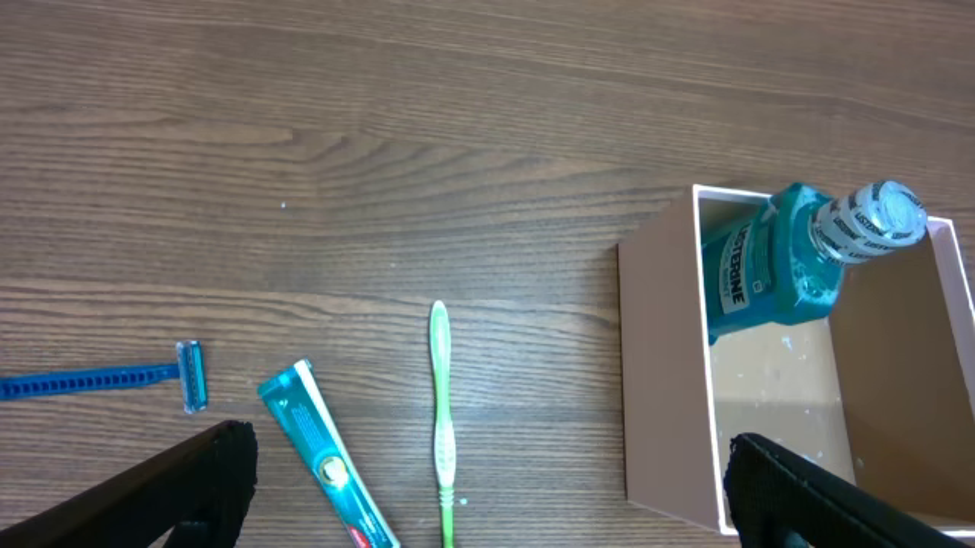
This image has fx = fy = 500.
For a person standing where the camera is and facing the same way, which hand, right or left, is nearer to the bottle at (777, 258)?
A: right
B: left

A

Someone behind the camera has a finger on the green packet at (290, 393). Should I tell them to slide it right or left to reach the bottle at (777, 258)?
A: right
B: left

A

